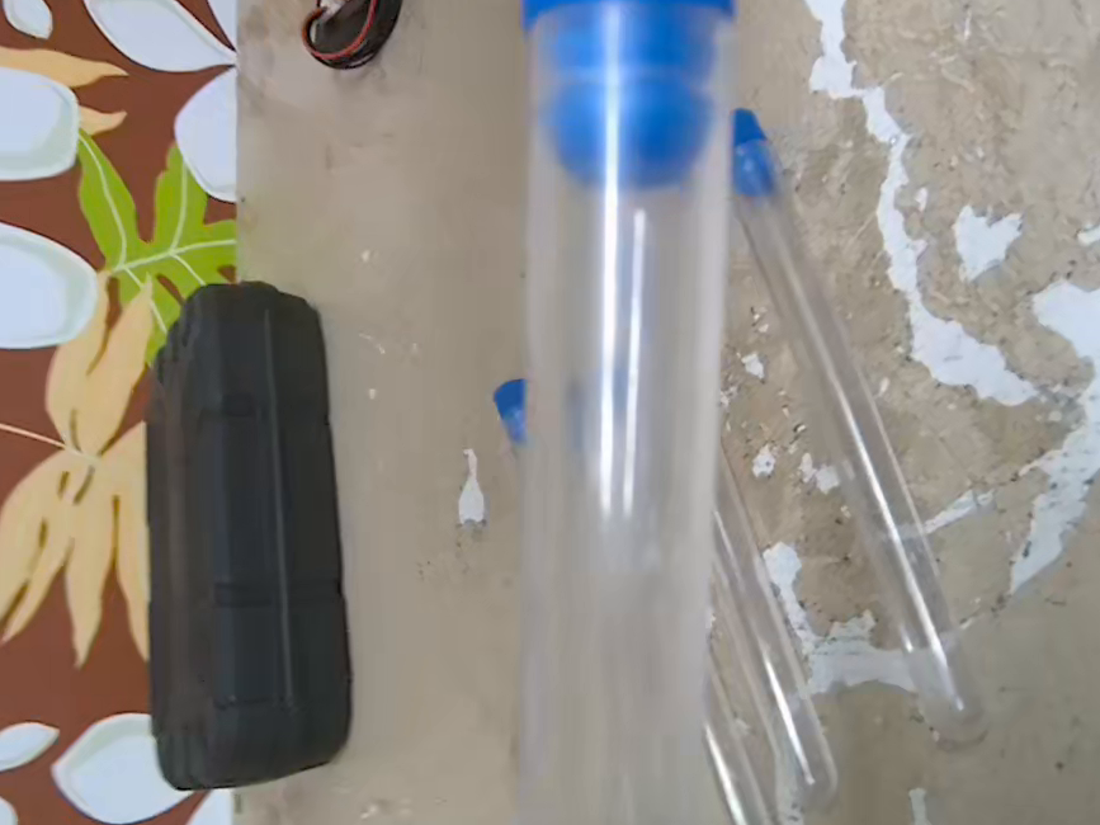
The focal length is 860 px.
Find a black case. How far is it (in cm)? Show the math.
Pixel: (248, 559)
Edge pixels: (244, 283), (251, 782)
Size in pixels = sqrt((251 - 244)^2 + (782 - 283)^2) = 499 px
Physical size: about 24.0 cm
Distance from the camera = focal length * physical size / size in pixels = 860 * 24.0 / 499 = 41.4 cm
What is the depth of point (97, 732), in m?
0.555
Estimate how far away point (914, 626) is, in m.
0.203
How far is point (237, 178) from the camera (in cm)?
65.2
